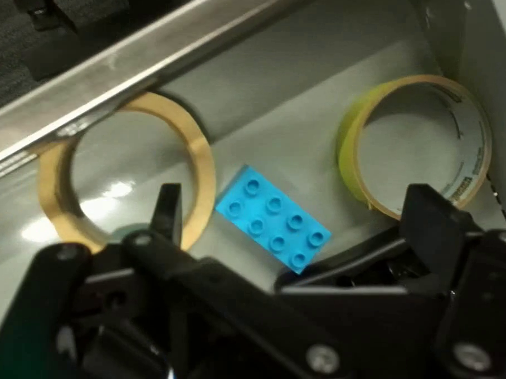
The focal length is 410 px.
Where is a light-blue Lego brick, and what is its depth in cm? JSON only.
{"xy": [274, 218], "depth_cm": 23.4}
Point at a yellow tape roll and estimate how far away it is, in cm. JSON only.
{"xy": [353, 144], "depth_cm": 22.1}
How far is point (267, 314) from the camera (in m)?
0.08
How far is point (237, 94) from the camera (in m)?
0.24
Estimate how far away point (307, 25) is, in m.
0.24
